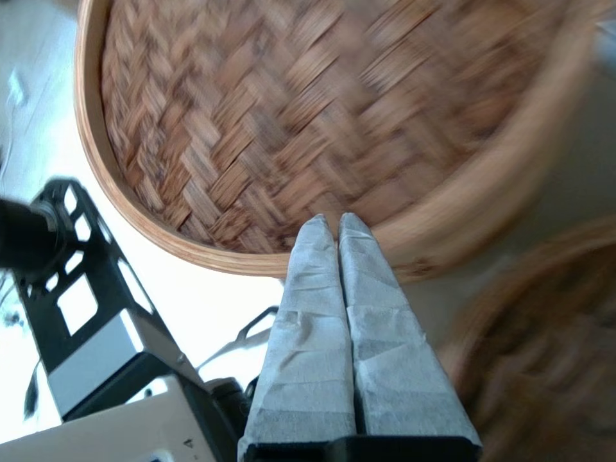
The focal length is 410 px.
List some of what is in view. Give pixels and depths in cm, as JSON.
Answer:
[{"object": "lid", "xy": [285, 109], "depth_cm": 17.6}]

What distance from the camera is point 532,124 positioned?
0.136m

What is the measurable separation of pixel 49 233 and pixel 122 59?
0.321 meters

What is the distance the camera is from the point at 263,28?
0.178 m

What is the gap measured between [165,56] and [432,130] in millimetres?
136

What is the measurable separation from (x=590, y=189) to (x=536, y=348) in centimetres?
11.2

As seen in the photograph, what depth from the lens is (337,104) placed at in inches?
6.58

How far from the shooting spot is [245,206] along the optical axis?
187 mm

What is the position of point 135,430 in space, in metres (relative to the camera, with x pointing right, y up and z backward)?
(-0.140, -0.162, -0.329)

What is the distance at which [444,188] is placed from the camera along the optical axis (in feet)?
0.485

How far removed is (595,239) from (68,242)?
50.7 cm

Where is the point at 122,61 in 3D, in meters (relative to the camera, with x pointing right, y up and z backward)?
(-0.101, 0.092, -0.222)

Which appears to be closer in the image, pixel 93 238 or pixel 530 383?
pixel 530 383

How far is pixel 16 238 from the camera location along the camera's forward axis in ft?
1.385

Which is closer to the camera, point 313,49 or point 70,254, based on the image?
point 313,49

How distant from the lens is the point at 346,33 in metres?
0.165

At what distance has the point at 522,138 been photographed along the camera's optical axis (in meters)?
0.136

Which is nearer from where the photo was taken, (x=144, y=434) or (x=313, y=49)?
(x=313, y=49)
